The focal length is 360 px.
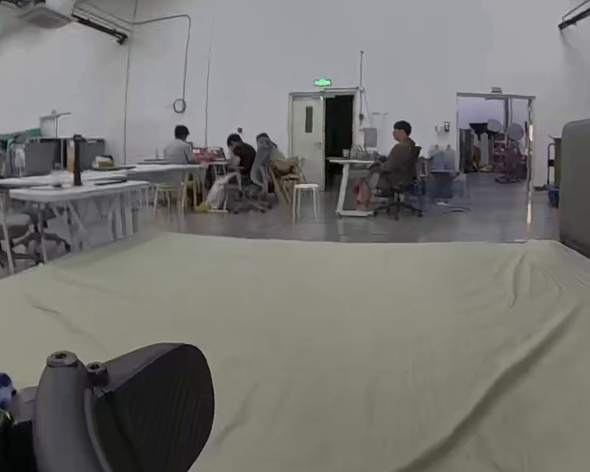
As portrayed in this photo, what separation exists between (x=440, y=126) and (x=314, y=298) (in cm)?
655.6

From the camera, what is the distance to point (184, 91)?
25.406ft

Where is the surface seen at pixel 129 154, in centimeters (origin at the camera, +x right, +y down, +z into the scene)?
(-426.4, -178.8, 844.8)

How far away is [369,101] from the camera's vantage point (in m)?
6.708

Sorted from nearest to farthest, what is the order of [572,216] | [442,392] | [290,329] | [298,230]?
[442,392], [290,329], [572,216], [298,230]

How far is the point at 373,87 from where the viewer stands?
662.5cm

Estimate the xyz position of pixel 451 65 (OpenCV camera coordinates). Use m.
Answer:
(3.008, -3.427, 6.065)

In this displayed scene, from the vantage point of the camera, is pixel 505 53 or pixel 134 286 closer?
pixel 134 286

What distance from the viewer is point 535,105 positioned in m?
5.731

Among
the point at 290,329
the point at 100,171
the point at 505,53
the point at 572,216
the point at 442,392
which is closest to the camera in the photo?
the point at 442,392

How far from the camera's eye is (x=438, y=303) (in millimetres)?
837

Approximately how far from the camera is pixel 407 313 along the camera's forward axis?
805 millimetres

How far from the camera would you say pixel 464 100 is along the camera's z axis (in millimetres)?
6287

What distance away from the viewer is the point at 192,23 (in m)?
7.373

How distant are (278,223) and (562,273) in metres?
3.849

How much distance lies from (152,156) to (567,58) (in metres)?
9.746

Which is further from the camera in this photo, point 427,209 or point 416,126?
point 416,126

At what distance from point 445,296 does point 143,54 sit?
30.694 feet

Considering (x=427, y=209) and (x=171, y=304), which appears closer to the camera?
(x=171, y=304)

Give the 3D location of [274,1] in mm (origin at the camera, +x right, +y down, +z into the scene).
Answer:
(-776, -4988, 6775)

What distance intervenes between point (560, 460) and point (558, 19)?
8.470m

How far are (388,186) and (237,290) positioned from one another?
368.0 cm

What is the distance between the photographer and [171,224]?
4.575 m
